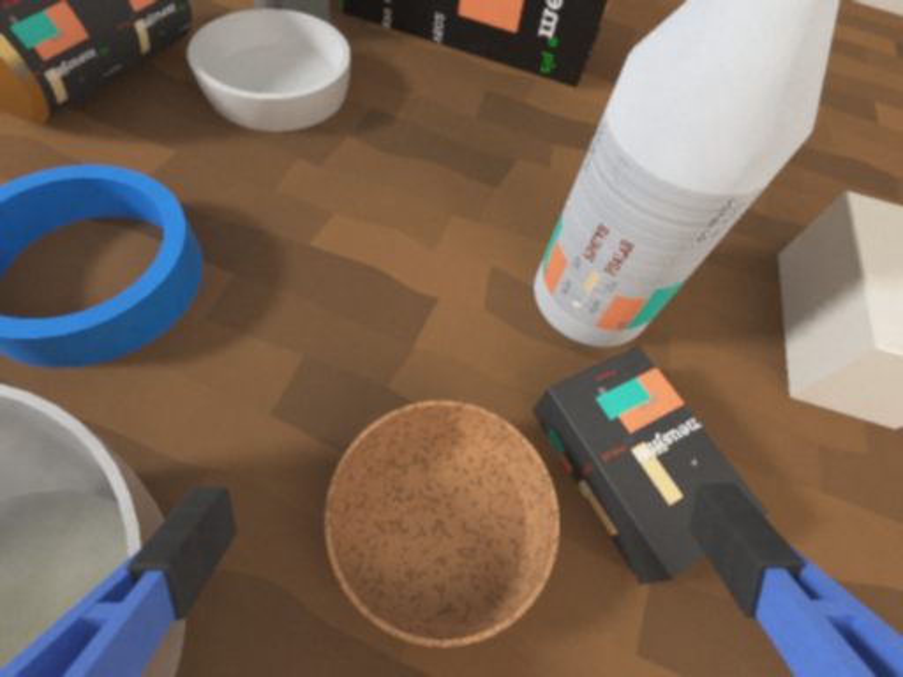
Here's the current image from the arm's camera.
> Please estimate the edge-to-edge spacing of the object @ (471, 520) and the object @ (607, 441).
approximately 0.7 inches
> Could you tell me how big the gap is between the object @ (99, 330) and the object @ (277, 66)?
approximately 2.8 inches
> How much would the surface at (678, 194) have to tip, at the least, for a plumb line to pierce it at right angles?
approximately 90°
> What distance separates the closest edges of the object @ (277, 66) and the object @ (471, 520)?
approximately 7.5 inches
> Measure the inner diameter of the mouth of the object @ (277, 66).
approximately 3.2 inches
